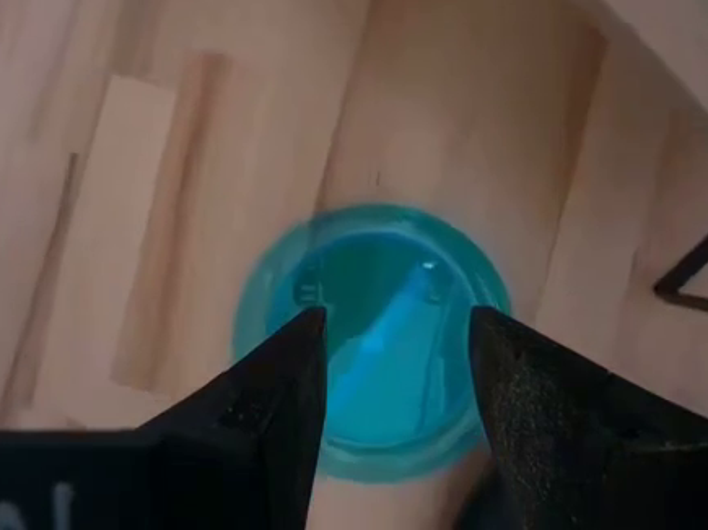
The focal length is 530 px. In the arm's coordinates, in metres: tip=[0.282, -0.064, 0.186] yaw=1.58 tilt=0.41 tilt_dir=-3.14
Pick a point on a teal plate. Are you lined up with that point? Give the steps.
Teal plate: at (376, 262)
Where the gripper would land: (375, 295)
Gap right in the picture ≈ 0.000 m
Gap up in the picture ≈ 0.019 m
Picture right, in the arm's axes = (cos(yaw), sin(yaw)) = (cos(1.58), sin(1.58)) = (-0.009, 1.000)
Picture up, in the arm's axes = (-sin(yaw), cos(yaw)) = (-1.000, -0.009)
Move = gap right × picture right + gap up × picture up = 0.000 × (-0.009, 1.000) + 0.019 × (-1.000, -0.009) = (-0.019, 0.000) m
Target = tip + move = (0.282, -0.064) + (-0.019, 0.000) = (0.263, -0.064) m
Distance to move = √((-0.019)² + 0.000²) = 0.019 m
Lined up (within 0.02 m)? 0.019 < 0.02, so yes
